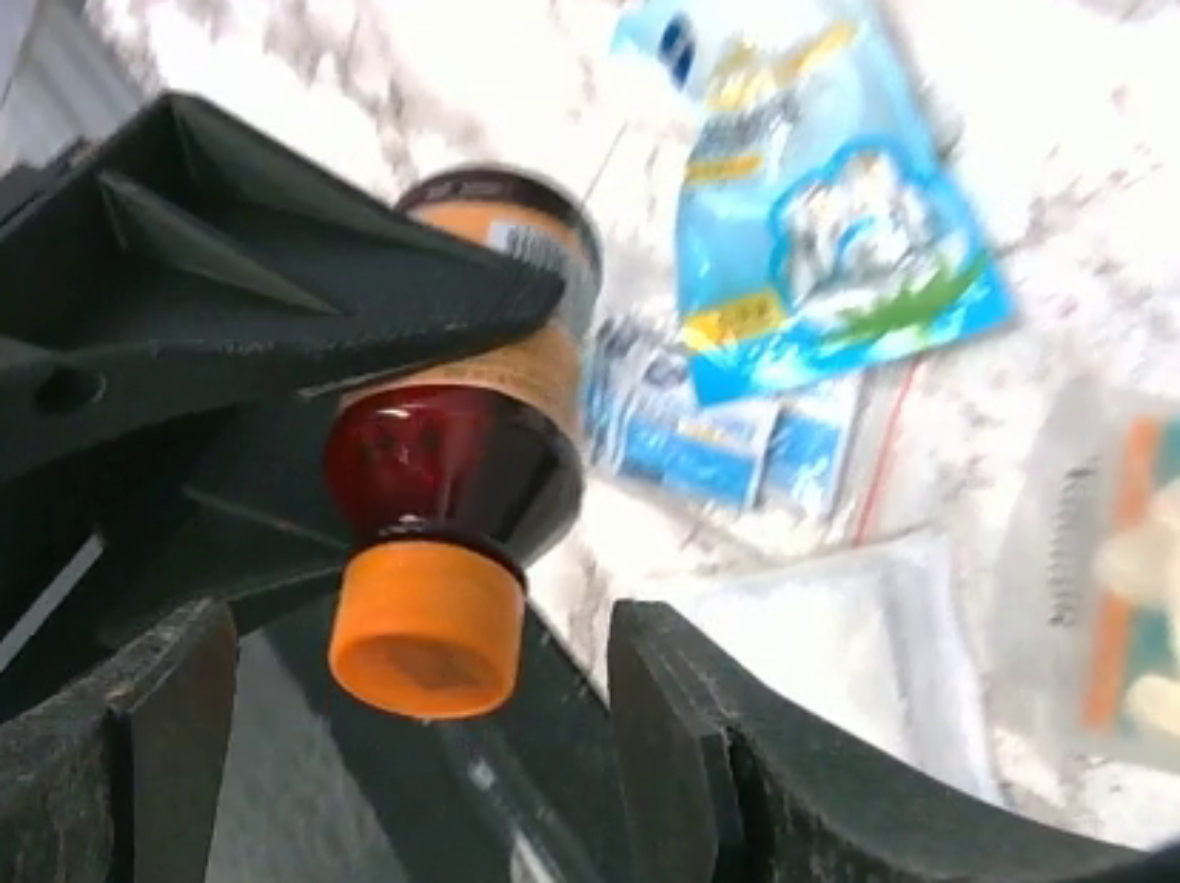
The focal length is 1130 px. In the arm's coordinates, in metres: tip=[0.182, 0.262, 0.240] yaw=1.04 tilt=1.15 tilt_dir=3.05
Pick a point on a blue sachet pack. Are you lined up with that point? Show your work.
Blue sachet pack: at (830, 249)
Where the gripper would land if it went straight down: (502, 615)
Offset right in the picture ≈ -0.029 m, ignoring height (the point only appears right of the landing spot because of the viewpoint)
Offset up in the picture ≈ 0.100 m
Picture right, in the arm's axes = (cos(yaw), sin(yaw)) = (cos(1.04), sin(1.04)) = (0.506, 0.862)
Picture up, in the arm's axes = (-sin(yaw), cos(yaw)) = (-0.862, 0.506)
Move = offset right · picture right + offset up · picture up = -0.029 · (0.506, 0.862) + 0.100 · (-0.862, 0.506) = (-0.101, 0.026) m
Target = tip + move = (0.182, 0.262) + (-0.101, 0.026) = (0.081, 0.288) m
Length of the move = √((-0.101)² + 0.026²) = 0.104 m
Lined up (within 0.02 m)? 0.104 ≥ 0.02, so no
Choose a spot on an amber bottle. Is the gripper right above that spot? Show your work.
Amber bottle: at (451, 462)
Where the gripper would land if it went straight down: (502, 615)
Offset right in the picture ≈ -0.011 m
Offset up in the picture ≈ 0.023 m
Picture right, in the arm's axes = (cos(yaw), sin(yaw)) = (cos(1.04), sin(1.04)) = (0.506, 0.862)
Picture up, in the arm's axes = (-sin(yaw), cos(yaw)) = (-0.862, 0.506)
Move = offset right · picture right + offset up · picture up = -0.011 · (0.506, 0.862) + 0.023 · (-0.862, 0.506) = (-0.025, 0.002) m
Target = tip + move = (0.182, 0.262) + (-0.025, 0.002) = (0.157, 0.264) m
Length of the move = √((-0.025)² + 0.002²) = 0.025 m
Lined up (within 0.02 m)? 0.025 ≥ 0.02, so no
